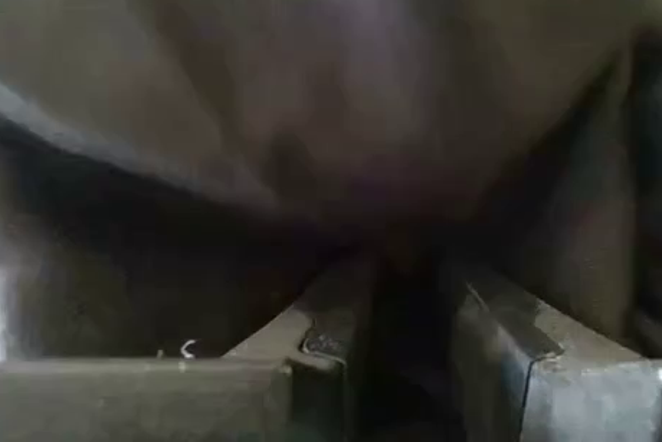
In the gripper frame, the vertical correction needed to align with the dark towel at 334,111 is four centimetres up.
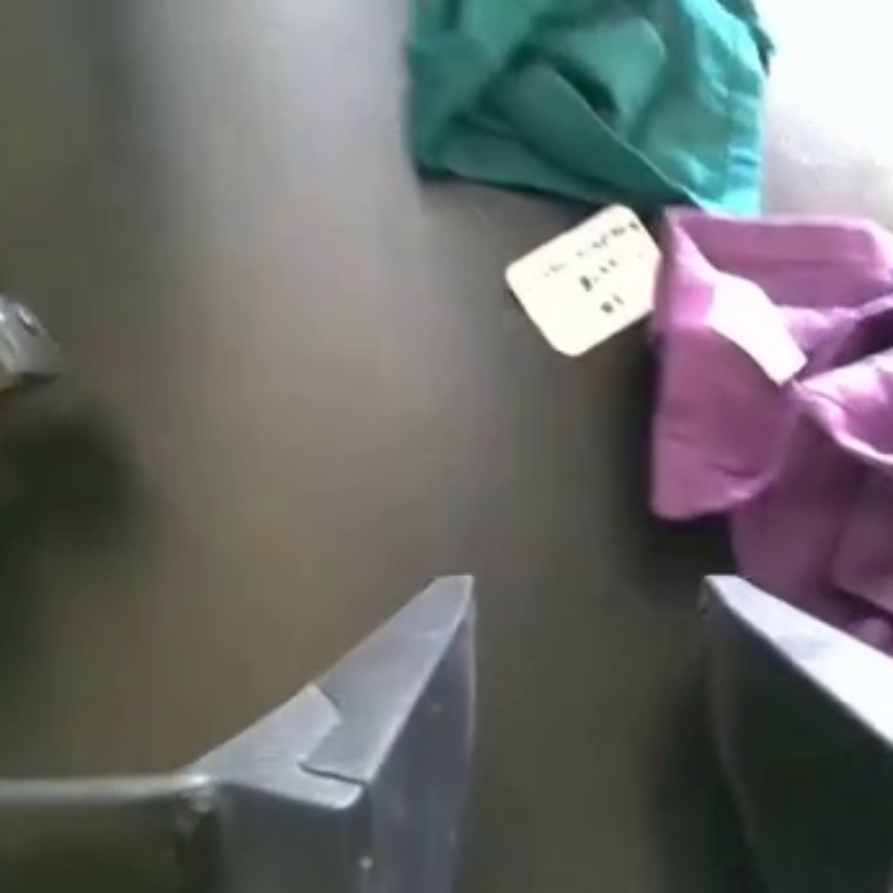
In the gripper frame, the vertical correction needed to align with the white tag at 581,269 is two centimetres up.
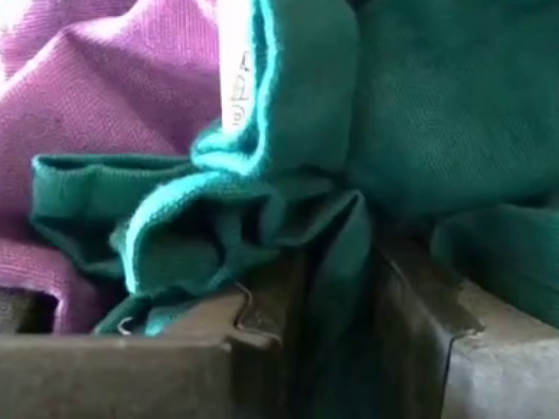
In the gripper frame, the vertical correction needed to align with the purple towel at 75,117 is three centimetres up.
